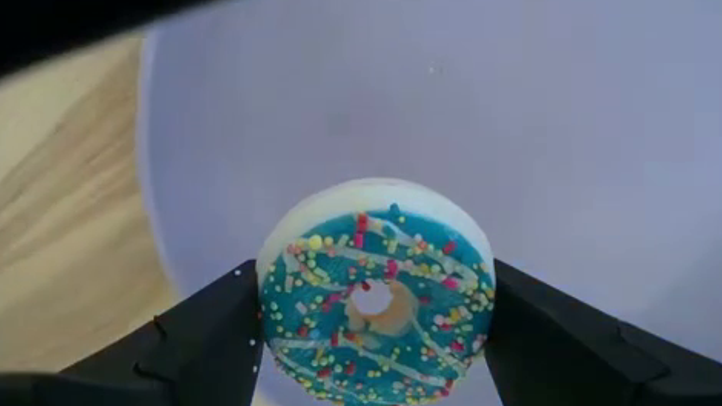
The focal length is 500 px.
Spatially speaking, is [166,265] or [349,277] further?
[166,265]

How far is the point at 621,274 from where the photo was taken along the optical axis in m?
0.149

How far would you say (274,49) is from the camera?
112mm

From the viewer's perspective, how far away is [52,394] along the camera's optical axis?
35mm

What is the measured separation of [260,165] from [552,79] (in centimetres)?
7.6

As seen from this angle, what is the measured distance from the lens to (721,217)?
144mm

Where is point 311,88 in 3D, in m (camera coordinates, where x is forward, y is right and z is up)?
(0.118, -0.012, 0.027)

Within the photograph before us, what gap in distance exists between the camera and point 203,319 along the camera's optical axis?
0.073 meters

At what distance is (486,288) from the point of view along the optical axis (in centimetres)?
8.9

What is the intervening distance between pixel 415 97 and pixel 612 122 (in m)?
0.052

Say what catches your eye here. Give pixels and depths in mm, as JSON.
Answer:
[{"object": "teal-iced donut", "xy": [375, 311], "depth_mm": 91}]

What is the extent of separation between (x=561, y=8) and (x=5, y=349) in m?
0.198

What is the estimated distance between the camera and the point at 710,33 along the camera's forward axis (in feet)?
0.411

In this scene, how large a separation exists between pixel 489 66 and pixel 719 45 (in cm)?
5.7

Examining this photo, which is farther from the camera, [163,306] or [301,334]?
[163,306]

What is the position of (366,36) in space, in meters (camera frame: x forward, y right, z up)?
(0.117, 0.001, 0.039)

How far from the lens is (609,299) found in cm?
15.1

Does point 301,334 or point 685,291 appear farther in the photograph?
point 685,291
